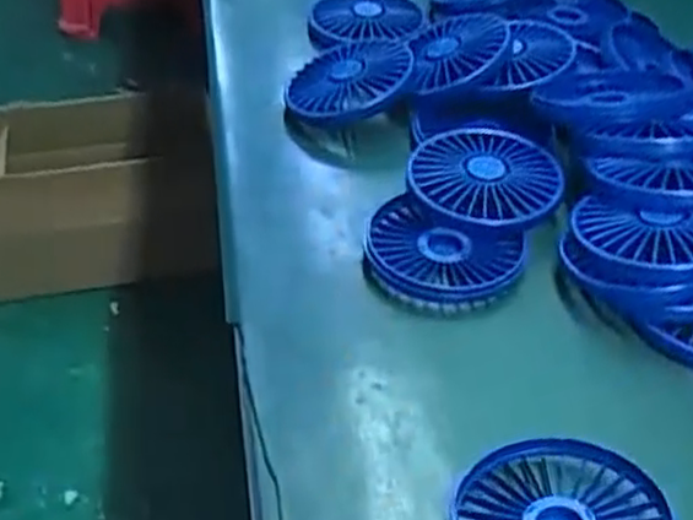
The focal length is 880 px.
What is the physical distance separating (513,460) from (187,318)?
105.2 cm

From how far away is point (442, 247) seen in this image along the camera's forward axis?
488 mm

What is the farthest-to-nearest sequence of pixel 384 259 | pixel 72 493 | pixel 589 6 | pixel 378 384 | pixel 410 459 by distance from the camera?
pixel 72 493, pixel 589 6, pixel 384 259, pixel 378 384, pixel 410 459

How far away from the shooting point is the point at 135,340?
4.336ft

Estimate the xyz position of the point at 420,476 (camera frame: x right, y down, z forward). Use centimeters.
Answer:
(3.2, 9.4, 37.9)

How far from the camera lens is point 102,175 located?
48.77 inches

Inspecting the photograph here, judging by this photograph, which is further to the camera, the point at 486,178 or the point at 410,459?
the point at 486,178

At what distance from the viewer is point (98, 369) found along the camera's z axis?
1283 mm

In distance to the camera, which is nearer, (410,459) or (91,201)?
(410,459)

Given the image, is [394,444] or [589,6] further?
[589,6]

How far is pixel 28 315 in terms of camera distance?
52.22 inches

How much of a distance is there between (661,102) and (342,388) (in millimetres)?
258

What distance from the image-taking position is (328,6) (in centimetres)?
66.7

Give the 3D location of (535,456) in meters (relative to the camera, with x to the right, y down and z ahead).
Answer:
(0.083, 0.086, 0.383)

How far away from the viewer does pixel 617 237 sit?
463 millimetres

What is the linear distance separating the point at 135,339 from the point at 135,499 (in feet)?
0.950

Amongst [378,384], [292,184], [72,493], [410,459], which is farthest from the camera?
[72,493]

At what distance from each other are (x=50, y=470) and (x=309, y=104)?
2.559 feet

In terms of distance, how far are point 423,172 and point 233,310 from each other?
5.62 inches

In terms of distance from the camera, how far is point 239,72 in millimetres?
640

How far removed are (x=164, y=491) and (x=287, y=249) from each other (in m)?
0.711

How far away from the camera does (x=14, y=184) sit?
4.065 ft

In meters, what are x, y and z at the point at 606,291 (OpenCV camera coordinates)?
(0.130, 0.016, 0.445)
